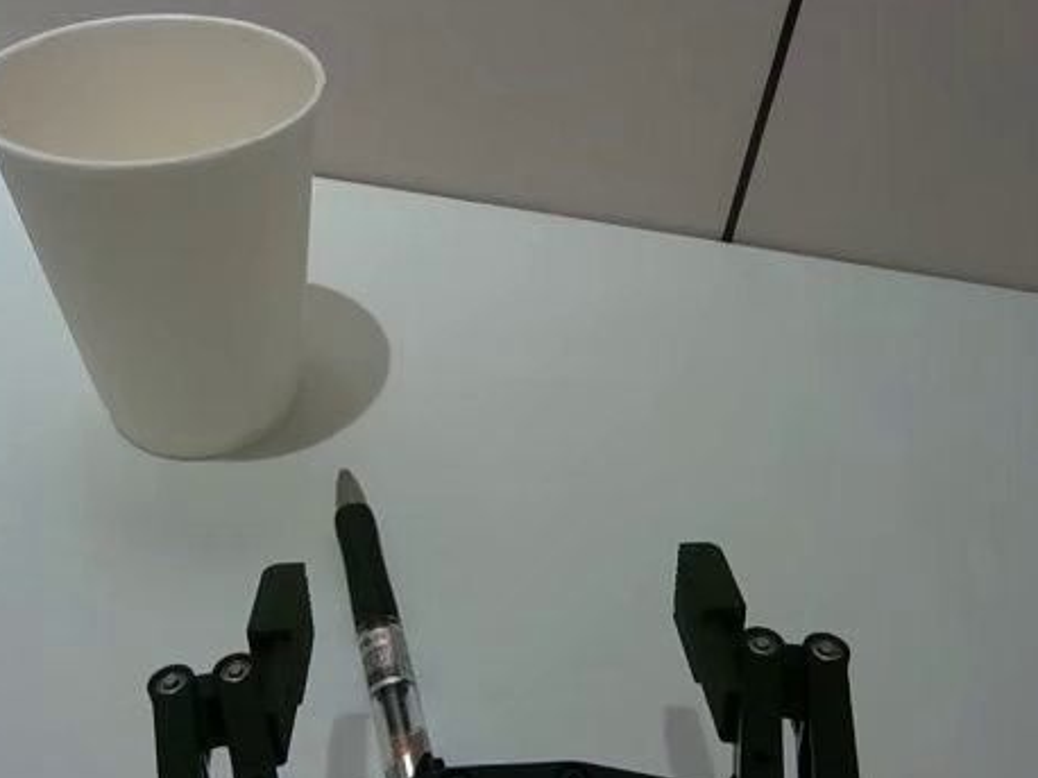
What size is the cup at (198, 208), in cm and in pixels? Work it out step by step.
Physical size ~ 13.2 cm
Edge pixels: (107, 19), (292, 401)
Apparent size = sqrt((292 - 107)**2 + (401 - 19)**2) = 424 px
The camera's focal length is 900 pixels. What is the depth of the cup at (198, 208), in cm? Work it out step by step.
Depth = focal length * physical size / apparent size = 900 * 13.2 / 424 = 28.0 cm
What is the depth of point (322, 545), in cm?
27.0
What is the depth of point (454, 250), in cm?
38.5
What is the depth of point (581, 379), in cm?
32.9
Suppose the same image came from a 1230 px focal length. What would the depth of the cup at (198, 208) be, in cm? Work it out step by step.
Depth = focal length * physical size / apparent size = 1230 * 13.2 / 424 = 38.3 cm
